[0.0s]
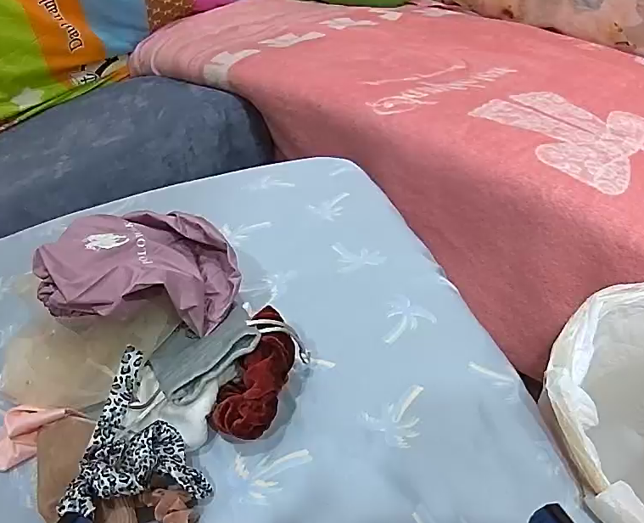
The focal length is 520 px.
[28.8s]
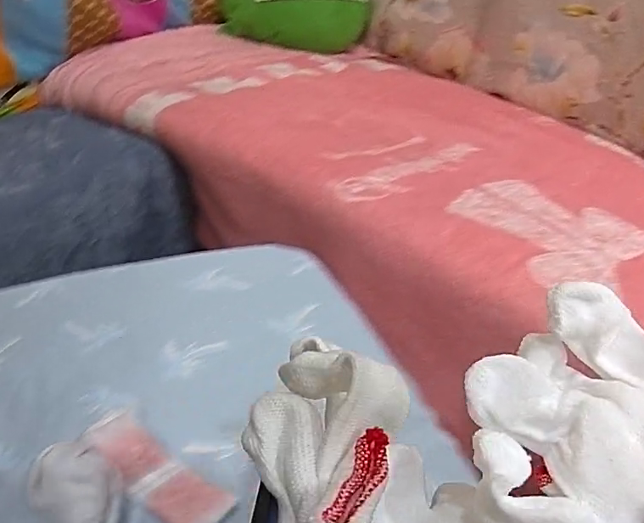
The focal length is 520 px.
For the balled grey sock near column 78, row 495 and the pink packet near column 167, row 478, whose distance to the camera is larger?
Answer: the pink packet
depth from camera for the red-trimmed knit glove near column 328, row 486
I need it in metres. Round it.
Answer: about 0.09 m
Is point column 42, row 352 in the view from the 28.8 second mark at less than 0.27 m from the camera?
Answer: no
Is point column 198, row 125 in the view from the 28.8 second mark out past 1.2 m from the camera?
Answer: no
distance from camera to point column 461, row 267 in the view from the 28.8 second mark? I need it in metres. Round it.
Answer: about 0.47 m
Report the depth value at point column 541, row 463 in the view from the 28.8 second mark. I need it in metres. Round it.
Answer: about 0.12 m
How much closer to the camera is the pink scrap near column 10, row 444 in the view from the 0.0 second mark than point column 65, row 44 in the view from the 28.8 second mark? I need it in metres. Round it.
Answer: 0.56 m
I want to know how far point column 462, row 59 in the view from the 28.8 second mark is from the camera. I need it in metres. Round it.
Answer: about 1.09 m
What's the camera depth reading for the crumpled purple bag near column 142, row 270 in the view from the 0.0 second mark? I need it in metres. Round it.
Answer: about 0.31 m
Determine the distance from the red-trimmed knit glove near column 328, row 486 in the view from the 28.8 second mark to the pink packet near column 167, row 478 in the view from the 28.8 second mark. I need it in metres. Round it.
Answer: about 0.23 m
